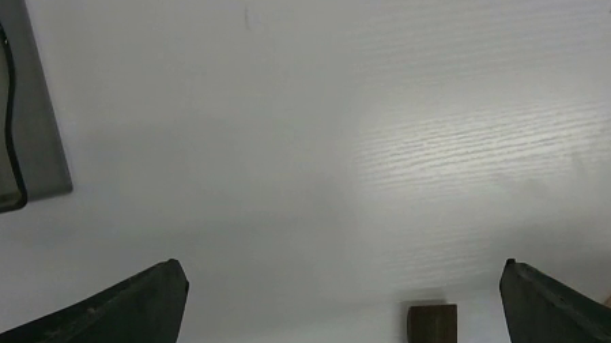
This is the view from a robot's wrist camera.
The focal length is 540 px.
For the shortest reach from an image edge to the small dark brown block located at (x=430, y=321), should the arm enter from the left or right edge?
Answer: Right.
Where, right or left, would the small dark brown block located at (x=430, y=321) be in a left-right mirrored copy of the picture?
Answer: Left.
